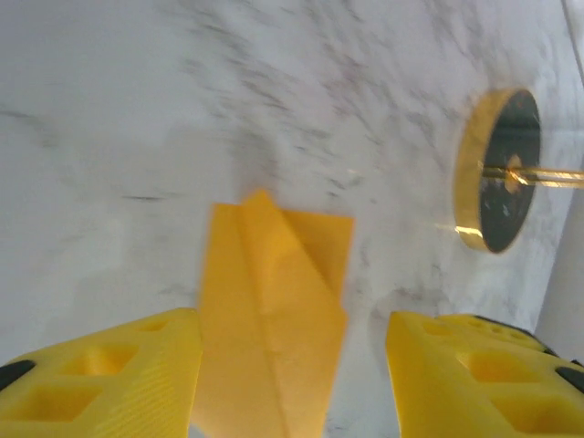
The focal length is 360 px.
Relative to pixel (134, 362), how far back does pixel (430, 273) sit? 23.4 centimeters
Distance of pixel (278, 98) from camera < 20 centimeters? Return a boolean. True
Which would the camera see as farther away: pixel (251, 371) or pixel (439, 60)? Pixel (439, 60)
